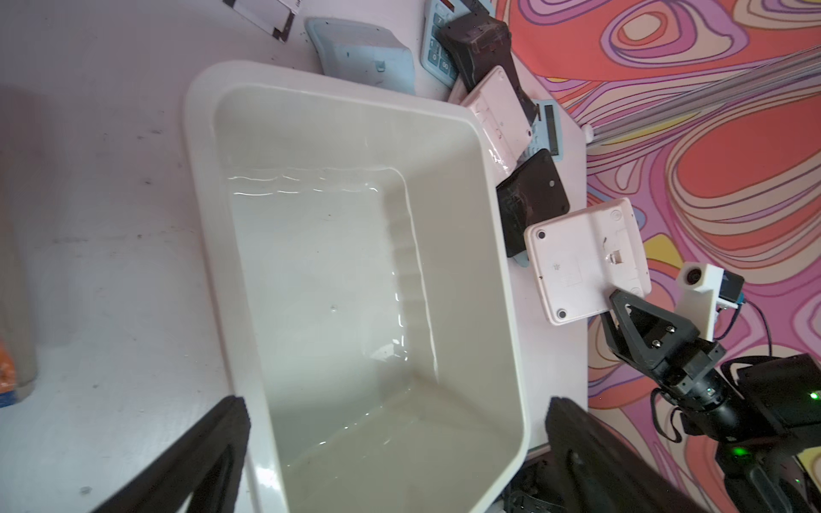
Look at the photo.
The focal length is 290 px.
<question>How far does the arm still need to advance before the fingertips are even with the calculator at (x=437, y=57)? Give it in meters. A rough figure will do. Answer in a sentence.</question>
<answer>That'd be 0.42 m.</answer>
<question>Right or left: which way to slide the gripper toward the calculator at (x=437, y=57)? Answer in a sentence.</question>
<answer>That's right.</answer>
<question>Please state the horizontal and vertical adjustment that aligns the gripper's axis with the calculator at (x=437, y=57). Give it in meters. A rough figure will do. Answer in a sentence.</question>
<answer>Move the gripper 0.04 m to the right and 0.14 m up.</answer>
